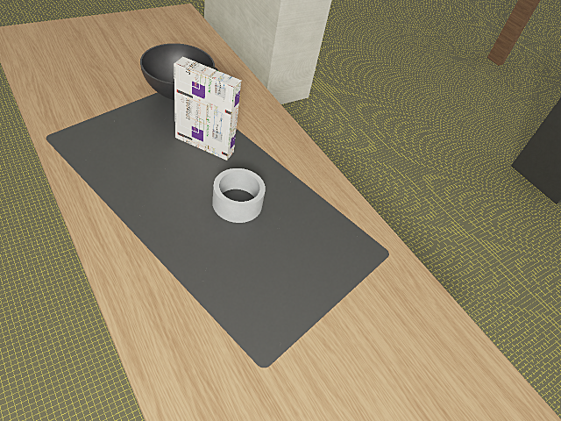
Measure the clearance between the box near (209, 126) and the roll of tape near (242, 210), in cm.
7.2

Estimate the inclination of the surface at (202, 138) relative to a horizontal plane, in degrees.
90

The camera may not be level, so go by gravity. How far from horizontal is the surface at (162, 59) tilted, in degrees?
65

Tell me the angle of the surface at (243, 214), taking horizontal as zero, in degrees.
90

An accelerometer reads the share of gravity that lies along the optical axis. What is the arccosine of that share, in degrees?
42

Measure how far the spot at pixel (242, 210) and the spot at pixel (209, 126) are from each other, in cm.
20.2

